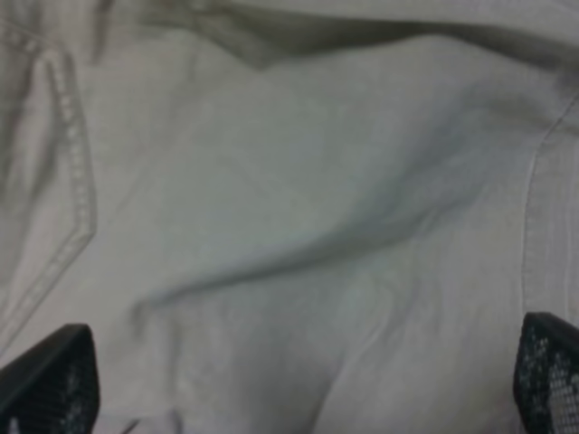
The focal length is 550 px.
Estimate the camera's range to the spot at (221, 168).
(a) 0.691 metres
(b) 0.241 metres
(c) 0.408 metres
(b) 0.241 metres
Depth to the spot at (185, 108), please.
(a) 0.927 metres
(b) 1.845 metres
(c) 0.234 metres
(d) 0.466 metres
(c) 0.234 metres
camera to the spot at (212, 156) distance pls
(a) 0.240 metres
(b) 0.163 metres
(a) 0.240 metres
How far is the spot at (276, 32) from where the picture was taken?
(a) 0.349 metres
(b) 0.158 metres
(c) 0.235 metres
(c) 0.235 metres
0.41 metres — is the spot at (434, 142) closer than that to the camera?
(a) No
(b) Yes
(b) Yes
